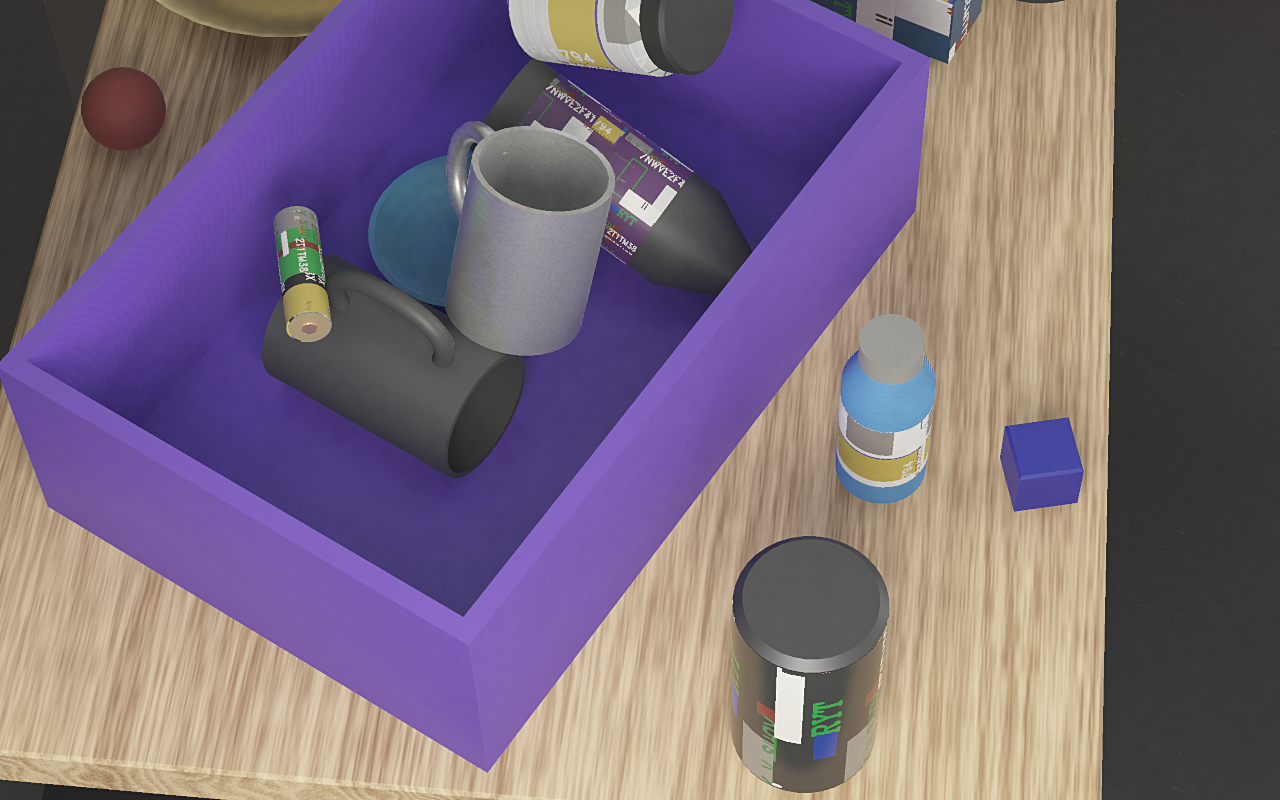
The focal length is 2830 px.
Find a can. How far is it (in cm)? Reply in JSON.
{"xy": [807, 662], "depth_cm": 117.2}
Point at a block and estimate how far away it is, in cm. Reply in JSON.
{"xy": [1041, 464], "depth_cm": 132.9}
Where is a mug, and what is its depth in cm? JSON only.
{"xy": [400, 371], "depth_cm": 132.3}
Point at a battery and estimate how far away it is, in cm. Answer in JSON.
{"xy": [302, 274], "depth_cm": 131.3}
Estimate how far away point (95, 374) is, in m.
1.324
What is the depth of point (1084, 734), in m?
1.285
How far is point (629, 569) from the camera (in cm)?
132.0
